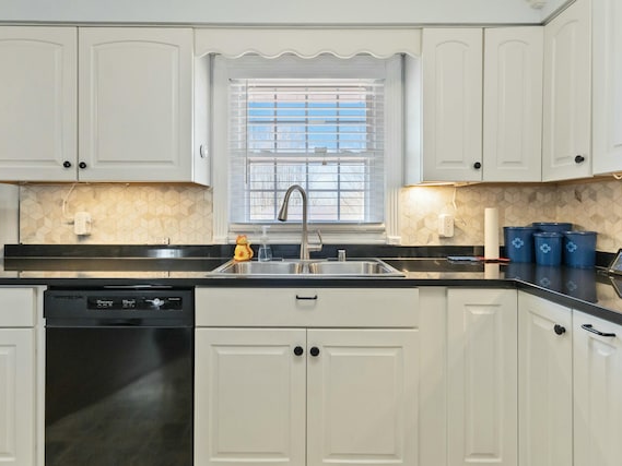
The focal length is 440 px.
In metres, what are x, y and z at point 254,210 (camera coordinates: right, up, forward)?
(-0.33, 0.13, 2.51)

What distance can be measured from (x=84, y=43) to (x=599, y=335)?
2.37m

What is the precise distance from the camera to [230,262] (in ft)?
7.19

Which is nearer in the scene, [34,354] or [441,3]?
[34,354]

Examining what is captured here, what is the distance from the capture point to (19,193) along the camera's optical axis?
7.83 ft

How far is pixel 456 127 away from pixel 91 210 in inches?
77.0

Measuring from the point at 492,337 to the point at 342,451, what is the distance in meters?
0.75

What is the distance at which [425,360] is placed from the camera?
69.4 inches

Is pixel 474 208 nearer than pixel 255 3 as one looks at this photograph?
No

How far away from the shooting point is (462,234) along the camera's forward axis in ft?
8.05

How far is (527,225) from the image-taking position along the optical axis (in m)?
2.45

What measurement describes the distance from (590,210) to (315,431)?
5.59 feet

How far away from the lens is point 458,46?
210cm

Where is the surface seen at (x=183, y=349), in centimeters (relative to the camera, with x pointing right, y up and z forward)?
(-50, -46, 172)

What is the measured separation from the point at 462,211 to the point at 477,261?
1.05ft

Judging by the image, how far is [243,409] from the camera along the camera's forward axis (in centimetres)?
173

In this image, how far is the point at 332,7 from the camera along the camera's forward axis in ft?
6.82

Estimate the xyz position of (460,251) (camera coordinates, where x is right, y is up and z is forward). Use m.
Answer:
(0.83, -0.10, 2.45)

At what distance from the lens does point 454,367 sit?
5.77ft

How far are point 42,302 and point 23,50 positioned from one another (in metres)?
1.21

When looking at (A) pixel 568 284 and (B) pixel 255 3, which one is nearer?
(A) pixel 568 284
